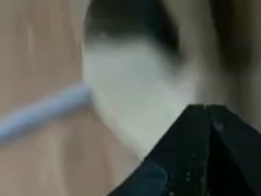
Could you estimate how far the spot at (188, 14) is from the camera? Looks like 105mm.
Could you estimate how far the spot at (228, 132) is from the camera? Looks like 87mm.
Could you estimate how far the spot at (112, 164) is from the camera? Looks like 126mm.
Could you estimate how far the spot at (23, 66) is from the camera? Looks like 157mm.
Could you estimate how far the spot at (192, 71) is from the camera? Looks like 129mm.
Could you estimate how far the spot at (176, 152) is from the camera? Looks like 78mm.
